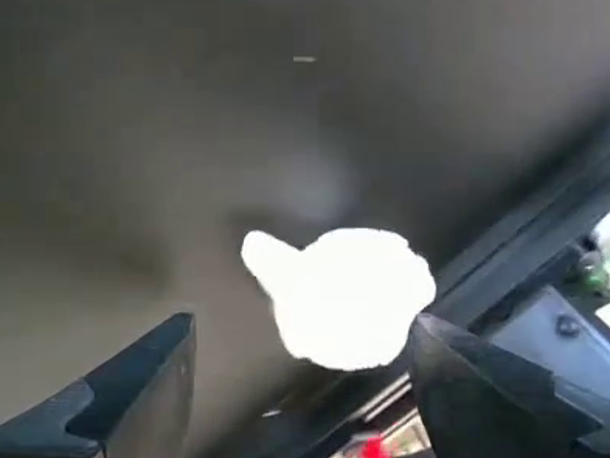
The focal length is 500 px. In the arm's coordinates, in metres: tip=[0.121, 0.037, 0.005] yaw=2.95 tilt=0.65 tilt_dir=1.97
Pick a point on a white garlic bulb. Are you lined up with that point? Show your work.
White garlic bulb: at (342, 295)
Where the gripper would land if it went straight down: (282, 279)
Error right in the picture ~ 0.013 m
Error up in the picture ~ -0.007 m
Picture right, in the arm's axes = (cos(yaw), sin(yaw)) = (cos(2.95), sin(2.95)) = (-0.982, 0.190)
Picture up, in the arm's axes = (-sin(yaw), cos(yaw)) = (-0.190, -0.982)
Move = error right * picture right + error up * picture up = 0.013 * (-0.982, 0.190) + (-0.007) * (-0.190, -0.982) = (-0.011, 0.009) m
Goal = tip + move = (0.121, 0.037) + (-0.011, 0.009) = (0.110, 0.046) m
Distance to move = sqrt((-0.011)**2 + 0.009**2) = 0.014 m
Lined up (within 0.02 m)? 0.014 < 0.02, so yes
